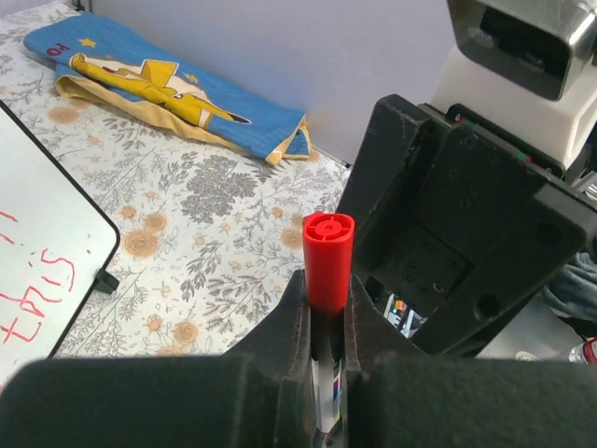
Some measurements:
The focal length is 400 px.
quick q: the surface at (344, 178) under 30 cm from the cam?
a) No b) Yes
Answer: a
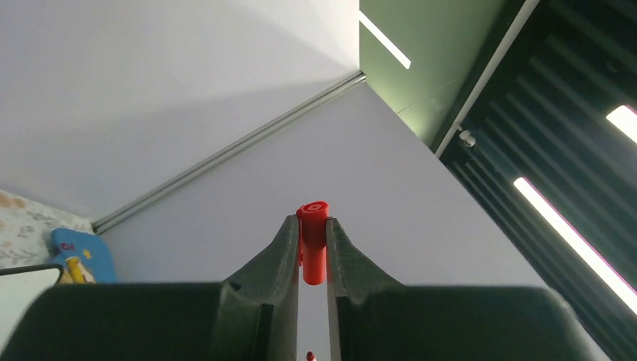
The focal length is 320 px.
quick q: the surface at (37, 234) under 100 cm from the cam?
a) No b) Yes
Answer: b
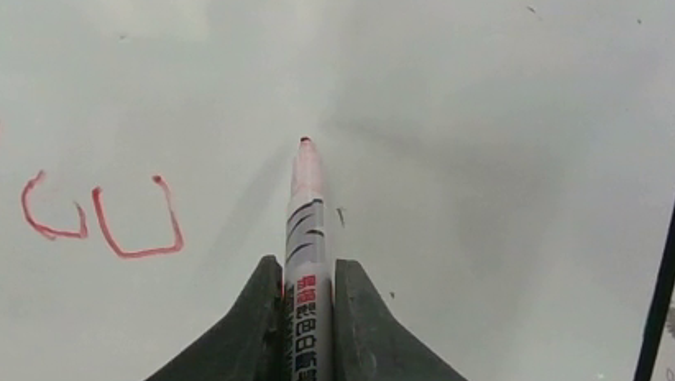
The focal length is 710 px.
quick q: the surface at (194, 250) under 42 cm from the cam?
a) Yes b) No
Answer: a
